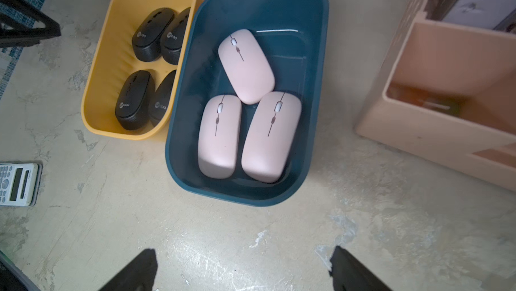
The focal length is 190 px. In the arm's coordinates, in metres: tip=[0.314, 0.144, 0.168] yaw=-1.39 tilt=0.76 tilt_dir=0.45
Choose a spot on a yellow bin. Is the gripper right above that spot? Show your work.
Yellow bin: pixel (134, 1)
Going straight down, the gripper lands at: (273, 232)
Gap right in the picture: about -0.226 m
Gap up in the picture: about 0.349 m
Picture right, in the arm's axes = (cos(yaw), sin(yaw)) = (cos(-1.39), sin(-1.39)) = (0.180, -0.984)
Picture up, in the arm's axes = (-sin(yaw), cos(yaw)) = (0.984, 0.180)
Move = gap right * picture right + gap up * picture up = -0.226 * (0.180, -0.984) + 0.349 * (0.984, 0.180) = (0.303, 0.285) m
New position = tip + move = (0.314, 0.144) + (0.303, 0.285) = (0.617, 0.429) m
Distance to move = sqrt(0.303^2 + 0.285^2) = 0.416 m
Lined up (within 0.02 m)? 0.416 >= 0.02, so no
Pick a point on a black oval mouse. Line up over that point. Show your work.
Black oval mouse: pixel (145, 40)
Going straight down, the gripper lands at: (273, 232)
Gap right in the picture: about -0.204 m
Gap up in the picture: about 0.281 m
Picture right, in the arm's axes = (cos(yaw), sin(yaw)) = (cos(-1.39), sin(-1.39)) = (0.180, -0.984)
Picture up, in the arm's axes = (-sin(yaw), cos(yaw)) = (0.984, 0.180)
Move = gap right * picture right + gap up * picture up = -0.204 * (0.180, -0.984) + 0.281 * (0.984, 0.180) = (0.240, 0.251) m
New position = tip + move = (0.314, 0.144) + (0.240, 0.251) = (0.554, 0.395) m
Distance to move = sqrt(0.240^2 + 0.251^2) = 0.347 m
Lined up to begin with (within 0.02 m)? 0.347 >= 0.02, so no
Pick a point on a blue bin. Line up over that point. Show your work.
Blue bin: pixel (283, 14)
Going straight down, the gripper lands at: (273, 232)
Gap right in the picture: about 0.026 m
Gap up in the picture: about 0.264 m
Picture right, in the arm's axes = (cos(yaw), sin(yaw)) = (cos(-1.39), sin(-1.39)) = (0.180, -0.984)
Picture up, in the arm's axes = (-sin(yaw), cos(yaw)) = (0.984, 0.180)
Move = gap right * picture right + gap up * picture up = 0.026 * (0.180, -0.984) + 0.264 * (0.984, 0.180) = (0.264, 0.022) m
New position = tip + move = (0.314, 0.144) + (0.264, 0.022) = (0.578, 0.166) m
Distance to move = sqrt(0.264^2 + 0.022^2) = 0.265 m
Lined up to begin with (within 0.02 m)? 0.265 >= 0.02, so no
